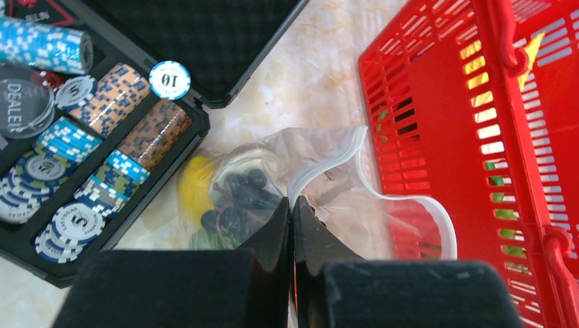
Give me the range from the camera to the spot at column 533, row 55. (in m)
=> It's 0.423 m away.
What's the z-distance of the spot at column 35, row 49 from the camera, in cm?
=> About 25.1 cm.
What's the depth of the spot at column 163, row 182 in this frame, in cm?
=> Roughly 30.3 cm.
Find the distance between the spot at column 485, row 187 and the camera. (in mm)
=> 284 mm from the camera.
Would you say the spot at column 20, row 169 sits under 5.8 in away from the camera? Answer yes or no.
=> no
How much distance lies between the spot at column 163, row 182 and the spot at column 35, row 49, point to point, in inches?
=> That's roughly 6.1 in.
